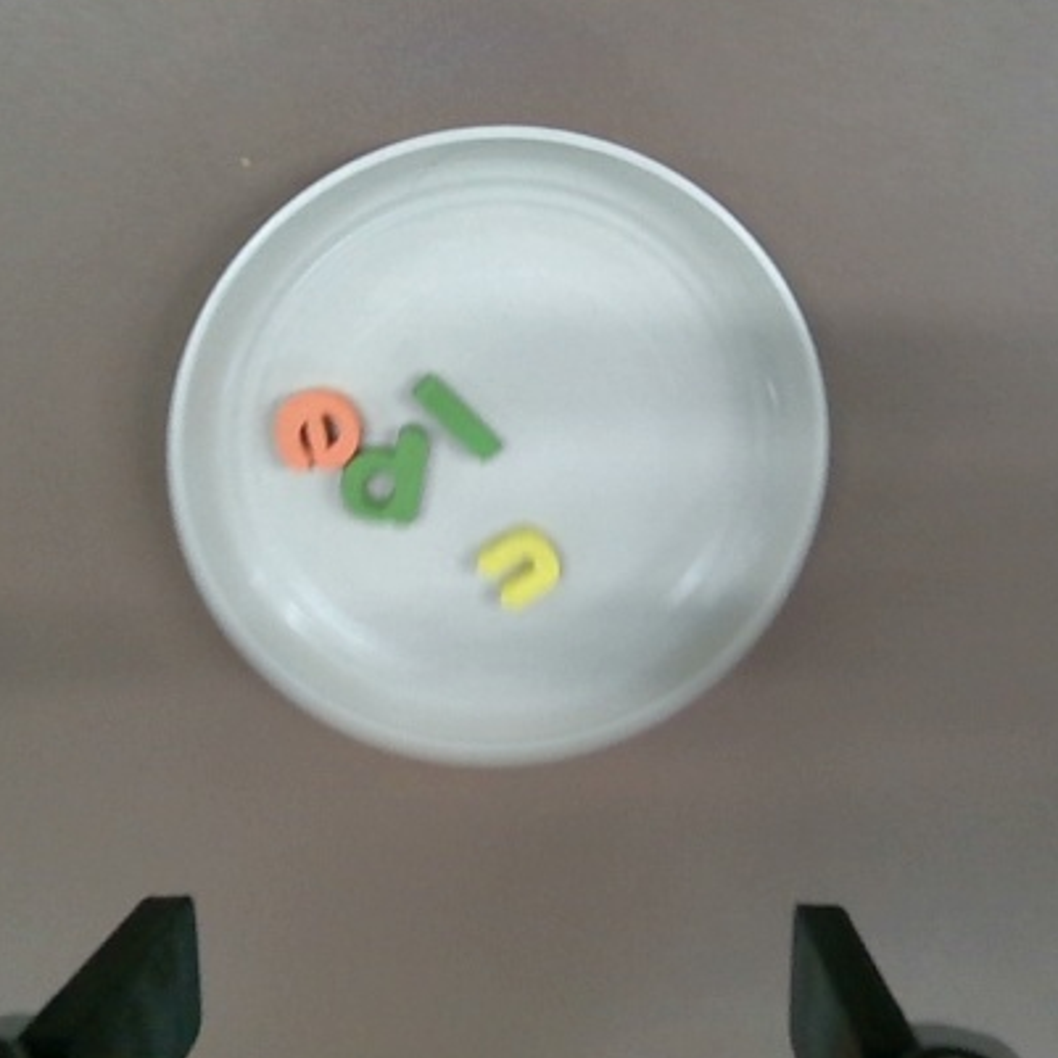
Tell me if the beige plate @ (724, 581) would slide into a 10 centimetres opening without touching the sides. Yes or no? No
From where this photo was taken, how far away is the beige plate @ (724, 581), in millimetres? 347
